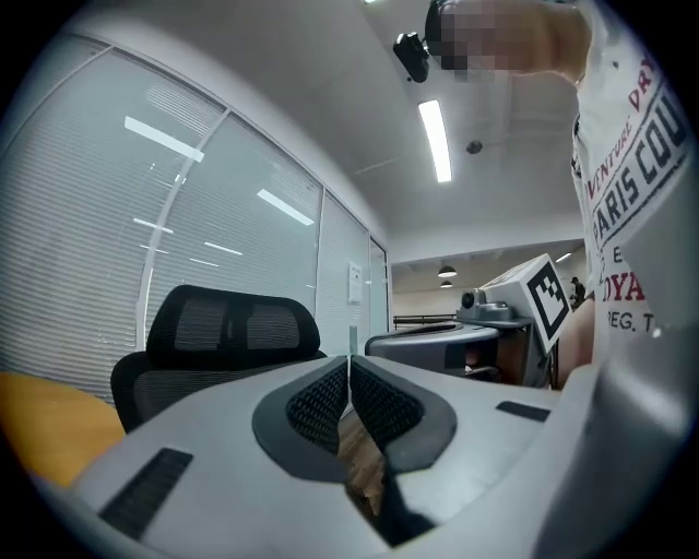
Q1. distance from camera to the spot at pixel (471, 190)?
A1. Estimated at 95.3 inches.

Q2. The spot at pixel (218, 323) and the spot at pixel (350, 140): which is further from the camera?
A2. That would be the spot at pixel (350, 140).

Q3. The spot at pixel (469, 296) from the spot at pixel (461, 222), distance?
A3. About 128.4 inches.

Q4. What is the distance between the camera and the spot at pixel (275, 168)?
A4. Close to 41.0 inches.

